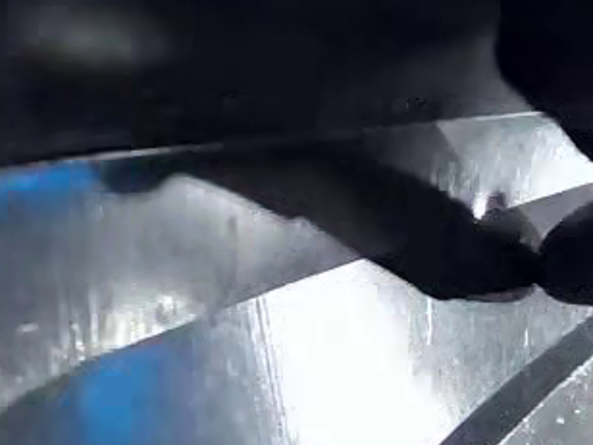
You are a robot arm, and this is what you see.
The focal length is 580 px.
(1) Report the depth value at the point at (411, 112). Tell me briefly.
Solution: Looking through the camera, the point at (411, 112) is about 0.10 meters away.
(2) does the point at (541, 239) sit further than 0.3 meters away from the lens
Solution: nope
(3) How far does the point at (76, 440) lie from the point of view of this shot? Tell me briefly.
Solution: Relative to the camera, the point at (76, 440) sits at a depth of 0.07 meters.
